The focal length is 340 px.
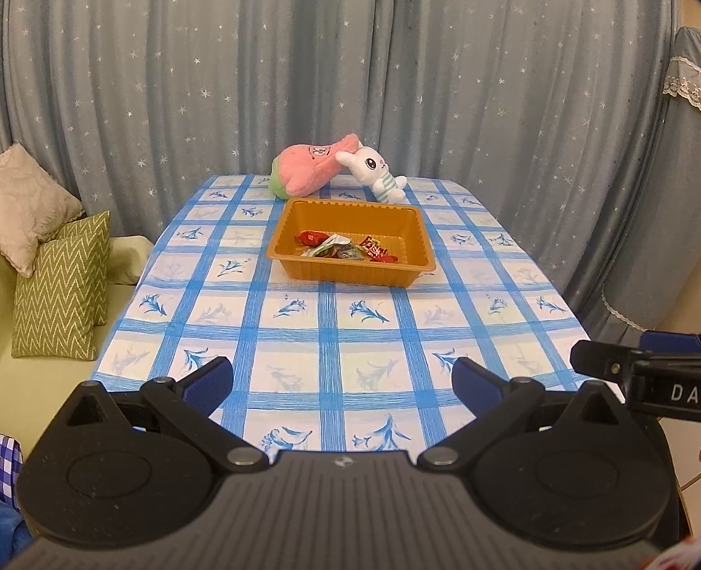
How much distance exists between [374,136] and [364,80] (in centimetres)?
18.9

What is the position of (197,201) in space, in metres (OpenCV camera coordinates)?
(-0.395, -0.215, 0.786)

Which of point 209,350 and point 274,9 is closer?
point 209,350

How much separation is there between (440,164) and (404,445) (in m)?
0.950

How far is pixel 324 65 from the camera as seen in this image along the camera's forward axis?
84.1 cm

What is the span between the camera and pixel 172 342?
17.02 inches

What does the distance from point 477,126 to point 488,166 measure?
0.148 meters

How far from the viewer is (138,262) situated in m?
0.973

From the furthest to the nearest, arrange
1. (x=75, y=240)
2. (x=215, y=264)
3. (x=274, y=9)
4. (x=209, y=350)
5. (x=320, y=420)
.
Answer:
1. (x=75, y=240)
2. (x=274, y=9)
3. (x=215, y=264)
4. (x=209, y=350)
5. (x=320, y=420)

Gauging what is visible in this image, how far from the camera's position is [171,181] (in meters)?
0.981

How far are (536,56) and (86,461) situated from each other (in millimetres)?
1269

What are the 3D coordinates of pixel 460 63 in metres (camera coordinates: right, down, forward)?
(0.346, -0.685, 0.837)

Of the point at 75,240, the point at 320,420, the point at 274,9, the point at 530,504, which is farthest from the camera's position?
the point at 75,240

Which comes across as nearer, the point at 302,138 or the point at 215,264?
the point at 215,264

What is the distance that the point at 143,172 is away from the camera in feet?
3.011

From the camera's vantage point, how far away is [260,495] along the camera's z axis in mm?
49

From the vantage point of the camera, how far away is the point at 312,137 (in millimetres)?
1005

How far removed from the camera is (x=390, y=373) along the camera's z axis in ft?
1.402

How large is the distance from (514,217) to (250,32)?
1.191 meters

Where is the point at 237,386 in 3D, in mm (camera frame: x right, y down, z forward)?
(-141, 128, 392)

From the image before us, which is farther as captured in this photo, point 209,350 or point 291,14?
point 291,14

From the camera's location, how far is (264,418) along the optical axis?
36.0cm

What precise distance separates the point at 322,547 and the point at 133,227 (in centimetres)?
134.9
